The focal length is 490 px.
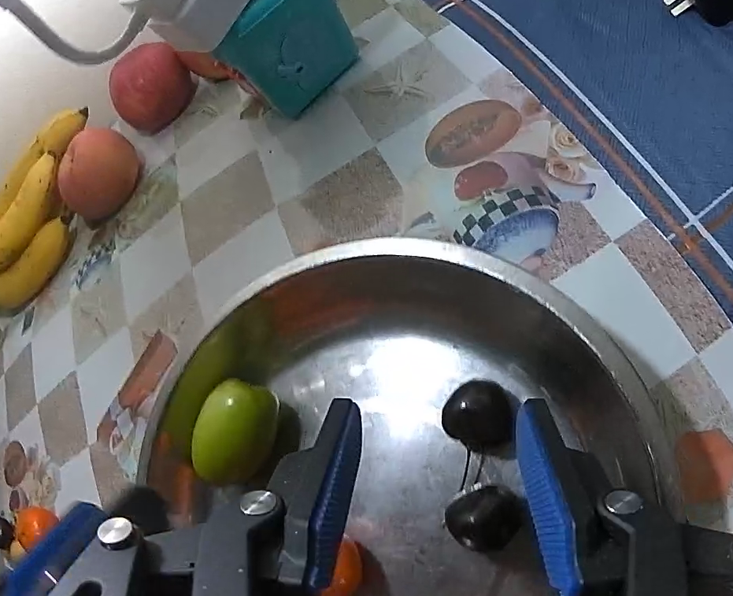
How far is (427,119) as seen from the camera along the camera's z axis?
0.254 meters

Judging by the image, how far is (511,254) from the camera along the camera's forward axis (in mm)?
206

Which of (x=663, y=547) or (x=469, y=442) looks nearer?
(x=663, y=547)

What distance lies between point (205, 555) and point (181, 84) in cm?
38.5

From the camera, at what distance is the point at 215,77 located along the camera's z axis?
35.8 cm

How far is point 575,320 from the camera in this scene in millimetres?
154

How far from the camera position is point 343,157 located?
0.269 meters

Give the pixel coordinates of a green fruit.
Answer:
(233,429)

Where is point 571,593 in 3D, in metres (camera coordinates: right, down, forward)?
(0.029, 0.045, 0.058)

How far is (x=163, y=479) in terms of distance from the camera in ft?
0.703

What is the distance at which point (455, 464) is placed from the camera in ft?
0.610

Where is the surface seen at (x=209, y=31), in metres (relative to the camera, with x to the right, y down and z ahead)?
(-0.088, -0.138, 0.218)

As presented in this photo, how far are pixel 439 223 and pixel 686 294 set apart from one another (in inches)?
4.64

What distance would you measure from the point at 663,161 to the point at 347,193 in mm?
163

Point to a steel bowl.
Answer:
[406, 248]

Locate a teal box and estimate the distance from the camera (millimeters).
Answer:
(296, 39), 258 millimeters

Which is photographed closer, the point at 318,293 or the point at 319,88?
the point at 318,293

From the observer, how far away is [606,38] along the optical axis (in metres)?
0.226

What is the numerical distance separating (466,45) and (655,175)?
14.4 centimetres

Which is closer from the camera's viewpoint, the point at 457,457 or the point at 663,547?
the point at 663,547
